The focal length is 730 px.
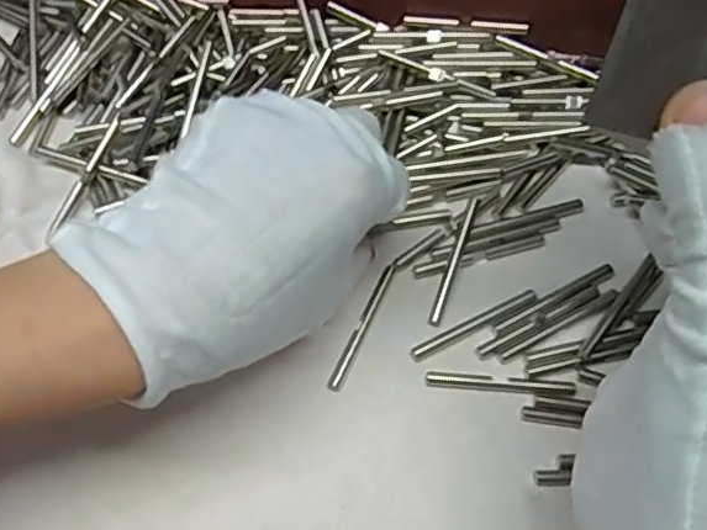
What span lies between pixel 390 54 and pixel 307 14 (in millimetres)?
41

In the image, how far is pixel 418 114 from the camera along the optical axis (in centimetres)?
31.1

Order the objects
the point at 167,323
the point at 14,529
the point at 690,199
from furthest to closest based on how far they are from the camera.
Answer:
1. the point at 14,529
2. the point at 167,323
3. the point at 690,199

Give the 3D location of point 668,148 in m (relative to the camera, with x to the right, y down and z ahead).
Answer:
(0.066, -0.024, 0.158)

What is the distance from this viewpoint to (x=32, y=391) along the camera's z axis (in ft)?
0.61

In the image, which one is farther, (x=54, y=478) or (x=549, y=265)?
(x=549, y=265)

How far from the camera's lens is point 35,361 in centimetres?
18.5

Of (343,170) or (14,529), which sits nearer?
(343,170)

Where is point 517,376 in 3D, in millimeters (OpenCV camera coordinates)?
(60, 41, 276)

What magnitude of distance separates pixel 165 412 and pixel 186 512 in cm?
3.6

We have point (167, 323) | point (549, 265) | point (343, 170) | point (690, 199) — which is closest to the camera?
point (690, 199)

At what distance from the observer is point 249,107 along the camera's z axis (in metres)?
0.23

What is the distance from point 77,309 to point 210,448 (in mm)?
92

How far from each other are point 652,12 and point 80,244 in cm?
15.4

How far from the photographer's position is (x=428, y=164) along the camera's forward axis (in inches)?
12.06

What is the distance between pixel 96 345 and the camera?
191 mm

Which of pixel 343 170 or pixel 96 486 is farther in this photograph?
pixel 96 486

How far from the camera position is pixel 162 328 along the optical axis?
0.19m

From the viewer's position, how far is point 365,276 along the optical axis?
29.0 cm

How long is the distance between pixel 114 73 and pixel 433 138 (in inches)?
5.70

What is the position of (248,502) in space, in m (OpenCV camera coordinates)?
(-0.037, 0.084, 0.258)

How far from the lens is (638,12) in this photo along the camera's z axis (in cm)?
16.9

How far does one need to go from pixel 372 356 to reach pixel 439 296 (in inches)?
1.41
